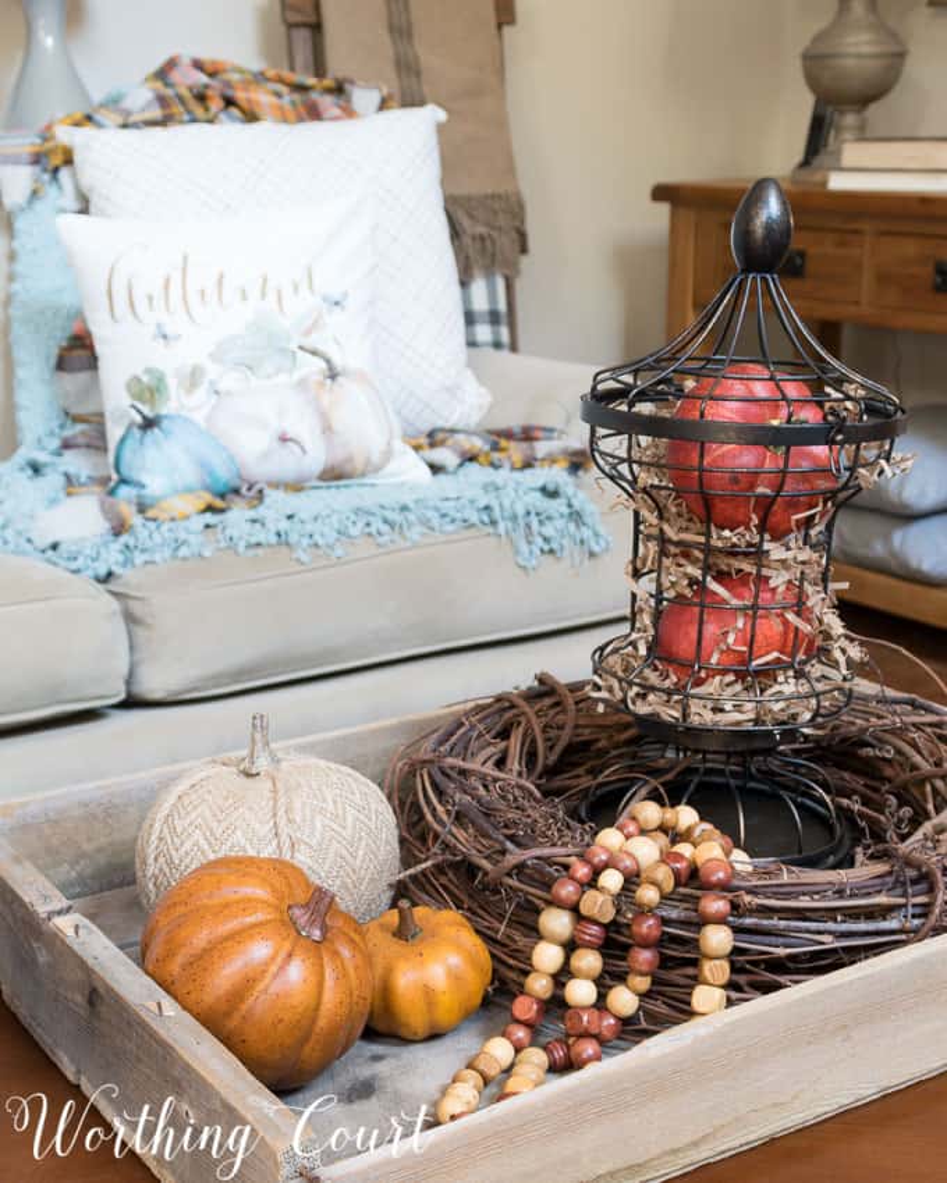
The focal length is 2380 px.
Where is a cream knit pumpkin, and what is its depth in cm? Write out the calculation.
Position in the image: (275, 824)
Endpoints: (149, 813), (397, 835)
Span in pixels = sqrt((397 - 149)^2 + (835 - 813)^2) = 249 px
Actual span: about 16.9 cm
Distance from the camera = focal length * actual span / span in pixels = 2380 * 16.9 / 249 = 161.5 cm
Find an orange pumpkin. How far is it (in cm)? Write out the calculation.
Position in the image: (262, 963)
Endpoints: (178, 883), (348, 1047)
Span in pixels = sqrt((348 - 178)^2 + (1047 - 883)^2) = 236 px
Actual span: about 14.6 cm
Distance from the camera = focal length * actual span / span in pixels = 2380 * 14.6 / 236 = 147.2 cm
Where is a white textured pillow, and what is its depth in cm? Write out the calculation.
Position in the image: (321, 177)
Endpoints: (61, 131), (488, 394)
Span in pixels = sqrt((488 - 61)^2 + (394 - 131)^2) = 501 px
Actual span: about 50.8 cm
Distance from the camera = focal length * actual span / span in pixels = 2380 * 50.8 / 501 = 241.3 cm
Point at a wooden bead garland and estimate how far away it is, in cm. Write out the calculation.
Position in the image: (589, 931)
Endpoints: (442, 1123), (709, 823)
Span in pixels = sqrt((709 - 442)^2 + (1123 - 823)^2) = 402 px
Actual span: about 25.7 cm
Distance from the camera = focal length * actual span / span in pixels = 2380 * 25.7 / 402 = 152.2 cm
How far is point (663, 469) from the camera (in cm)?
160.5
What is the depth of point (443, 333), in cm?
246.6
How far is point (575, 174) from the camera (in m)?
3.193
